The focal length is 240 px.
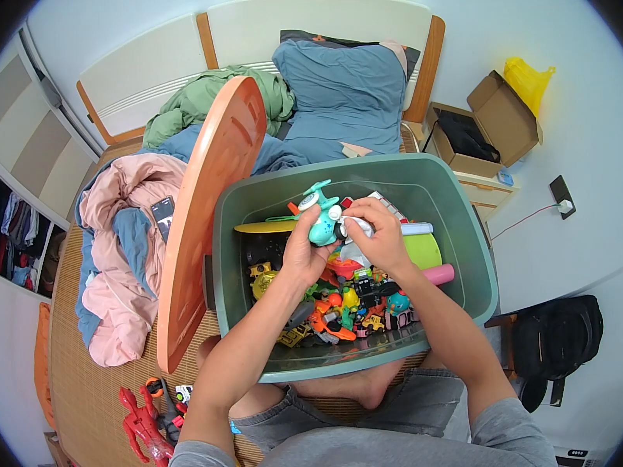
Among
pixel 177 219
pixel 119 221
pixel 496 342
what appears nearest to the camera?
pixel 177 219

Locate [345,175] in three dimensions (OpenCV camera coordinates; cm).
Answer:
(8.2, -13.9, 56.3)

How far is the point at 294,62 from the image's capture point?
616 millimetres

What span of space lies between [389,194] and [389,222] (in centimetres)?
31.0

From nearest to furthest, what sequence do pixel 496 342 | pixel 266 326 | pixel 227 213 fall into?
1. pixel 266 326
2. pixel 227 213
3. pixel 496 342

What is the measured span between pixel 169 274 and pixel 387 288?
41.0 cm

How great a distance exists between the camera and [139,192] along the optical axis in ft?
1.841

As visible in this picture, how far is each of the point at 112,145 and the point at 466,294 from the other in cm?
171.9

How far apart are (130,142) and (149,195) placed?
735 mm

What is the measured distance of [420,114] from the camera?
792mm

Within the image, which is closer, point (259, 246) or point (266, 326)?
point (266, 326)

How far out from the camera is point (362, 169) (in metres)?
0.554

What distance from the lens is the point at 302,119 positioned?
0.736m

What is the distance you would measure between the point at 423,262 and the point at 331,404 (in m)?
0.442

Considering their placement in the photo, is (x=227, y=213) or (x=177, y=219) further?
(x=227, y=213)

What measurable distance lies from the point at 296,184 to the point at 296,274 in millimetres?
277

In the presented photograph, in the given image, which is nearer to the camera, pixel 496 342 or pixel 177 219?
pixel 177 219

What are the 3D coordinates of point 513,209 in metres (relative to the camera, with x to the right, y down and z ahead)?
(0.815, -0.109, 0.709)

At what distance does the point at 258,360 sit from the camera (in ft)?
0.995

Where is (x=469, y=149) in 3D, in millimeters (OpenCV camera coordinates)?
(556, -304, 677)

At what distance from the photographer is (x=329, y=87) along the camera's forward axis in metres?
0.653

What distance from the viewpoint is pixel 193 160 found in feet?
0.802

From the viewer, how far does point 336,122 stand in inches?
27.90
